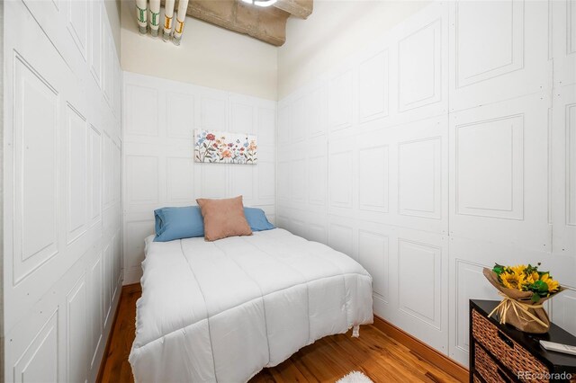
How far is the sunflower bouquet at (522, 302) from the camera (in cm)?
96.6
